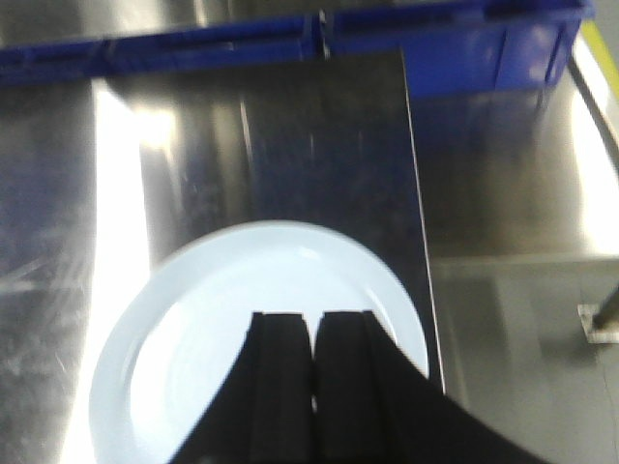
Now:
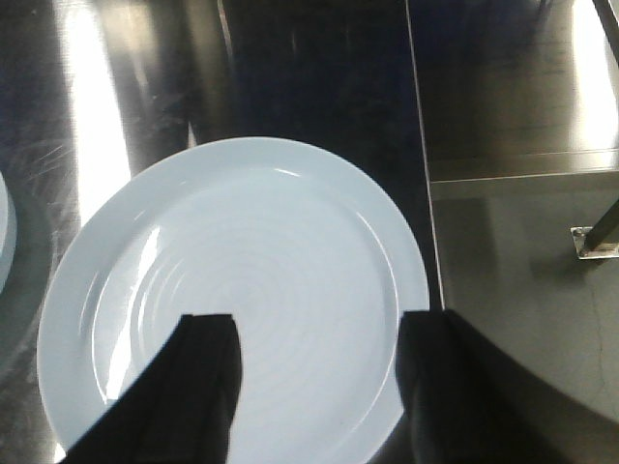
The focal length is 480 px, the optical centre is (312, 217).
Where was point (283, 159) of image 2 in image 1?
[304, 243]
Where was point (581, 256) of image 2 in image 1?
[590, 338]
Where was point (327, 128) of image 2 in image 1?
[341, 216]
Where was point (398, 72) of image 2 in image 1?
[402, 169]
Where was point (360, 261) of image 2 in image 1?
hidden
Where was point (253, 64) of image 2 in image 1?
[279, 160]
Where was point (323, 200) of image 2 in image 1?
[337, 278]
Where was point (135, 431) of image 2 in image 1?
on the gripper
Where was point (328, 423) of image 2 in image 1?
out of view
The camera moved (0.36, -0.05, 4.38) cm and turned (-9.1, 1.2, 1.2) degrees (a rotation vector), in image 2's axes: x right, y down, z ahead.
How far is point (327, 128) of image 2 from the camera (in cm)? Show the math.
Match in image 1: (341, 216)
Lens distortion: small
Corrected for the turn = (341, 216) rotated by (9.1, -1.2, -1.2) degrees = (330, 139)
Disparity in y = 139 − 128 = 11 px
Pixels from centre = 139 − 217 = -78 px
Depth = (focal length × move down − pixels from centre × move ahead) / disparity = (480 × (-0.05) − (-78) × 4.38) / 11 = (-24 − (-341.64)) / 11 = 317.64 / 11 = 28.9 cm
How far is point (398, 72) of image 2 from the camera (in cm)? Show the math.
Match in image 1: (402, 169)
Lens distortion: small
Corrected for the turn = (402, 169) rotated by (9.1, -1.2, -1.2) degrees = (392, 89)
Disparity in y = 89 − 72 = 17 px
Pixels from centre = 89 − 217 = -128 px
Depth = (focal length × move down − pixels from centre × move ahead) / disparity = (480 × (-0.05) − (-128) × 4.38) / 17 = (-24 − (-560.64)) / 17 = 536.64 / 17 = 31.6 cm
